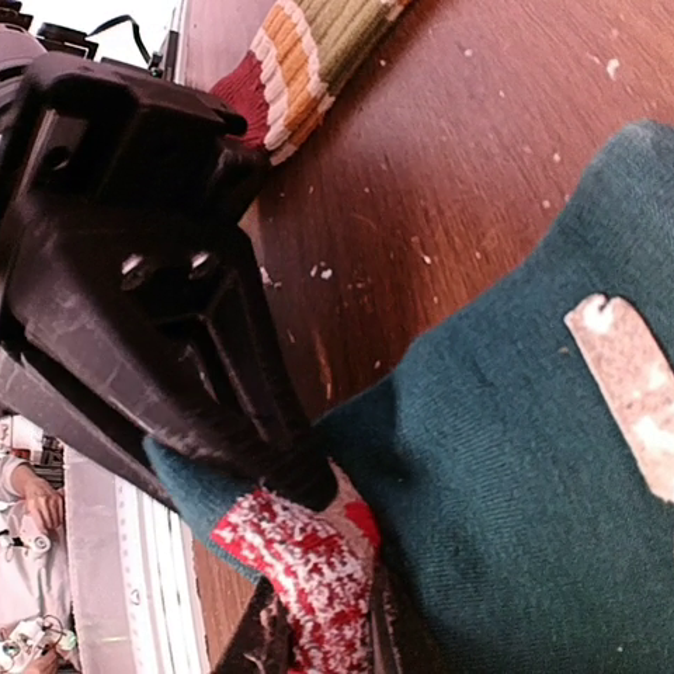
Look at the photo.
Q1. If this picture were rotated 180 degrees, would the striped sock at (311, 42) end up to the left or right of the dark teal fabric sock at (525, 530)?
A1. Right

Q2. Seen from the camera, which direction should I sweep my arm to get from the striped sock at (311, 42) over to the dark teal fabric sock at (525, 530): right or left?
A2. Right

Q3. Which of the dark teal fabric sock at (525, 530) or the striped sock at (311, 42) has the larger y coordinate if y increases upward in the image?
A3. The striped sock

